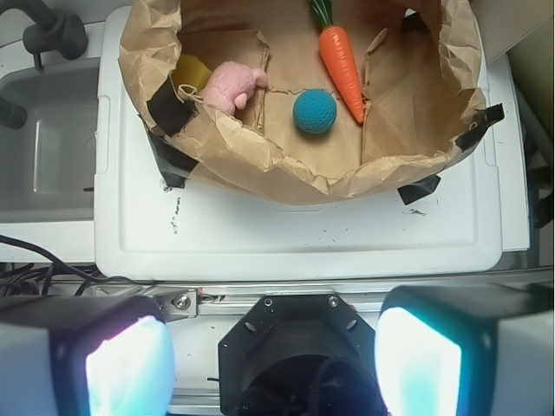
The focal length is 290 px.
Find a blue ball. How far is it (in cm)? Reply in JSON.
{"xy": [313, 110], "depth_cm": 26.0}
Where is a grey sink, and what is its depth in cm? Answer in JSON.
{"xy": [43, 148], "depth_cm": 30.9}
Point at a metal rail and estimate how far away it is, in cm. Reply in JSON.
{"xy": [363, 294], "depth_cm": 27.7}
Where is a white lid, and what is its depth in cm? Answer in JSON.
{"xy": [304, 235], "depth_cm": 28.2}
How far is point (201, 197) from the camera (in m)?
0.286
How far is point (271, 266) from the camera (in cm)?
28.0
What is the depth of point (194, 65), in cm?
25.9
